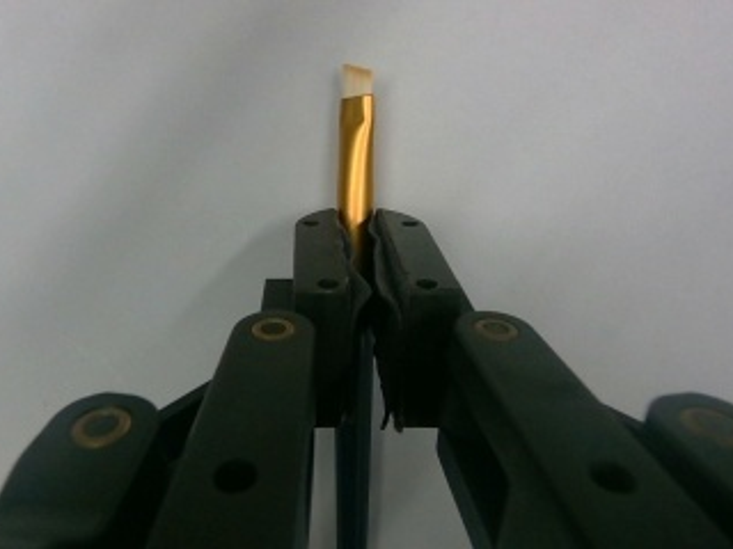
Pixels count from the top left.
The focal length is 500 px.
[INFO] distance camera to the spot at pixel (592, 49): 10.7 cm
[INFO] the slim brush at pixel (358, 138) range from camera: 10.4 cm
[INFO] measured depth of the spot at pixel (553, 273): 11.2 cm
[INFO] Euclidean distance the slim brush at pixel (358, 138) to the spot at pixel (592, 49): 5.2 cm
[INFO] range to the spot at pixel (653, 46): 10.8 cm
